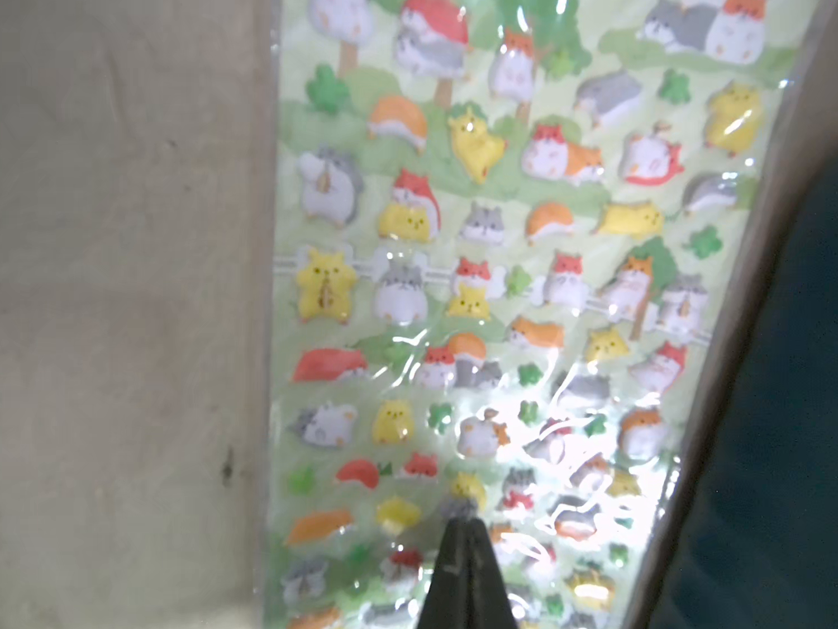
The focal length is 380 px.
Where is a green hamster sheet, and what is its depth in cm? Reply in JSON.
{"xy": [520, 156], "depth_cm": 7.6}
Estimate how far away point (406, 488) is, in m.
0.090
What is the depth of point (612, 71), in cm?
7.6
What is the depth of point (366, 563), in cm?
9.2
